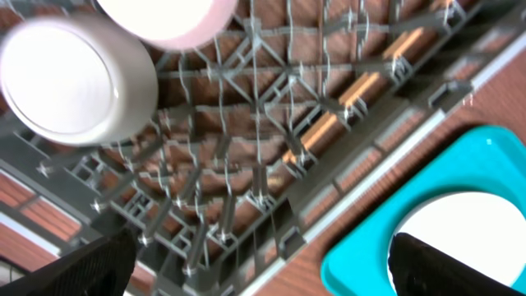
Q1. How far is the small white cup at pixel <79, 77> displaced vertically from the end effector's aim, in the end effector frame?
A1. Go 3.3 centimetres up.

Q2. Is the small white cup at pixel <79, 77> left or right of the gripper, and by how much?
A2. Should be 13.7 centimetres left.

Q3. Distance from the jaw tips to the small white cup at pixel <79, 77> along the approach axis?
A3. About 12.9 centimetres along the axis.

